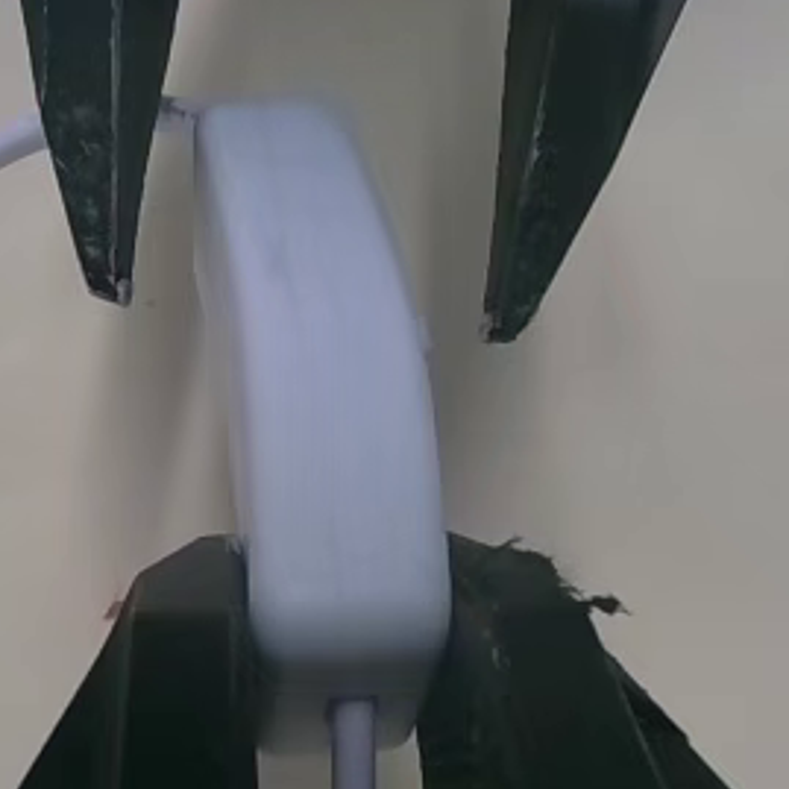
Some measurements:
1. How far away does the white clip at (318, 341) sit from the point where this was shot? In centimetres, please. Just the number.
8.6
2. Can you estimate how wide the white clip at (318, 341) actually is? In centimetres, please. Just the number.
1.4
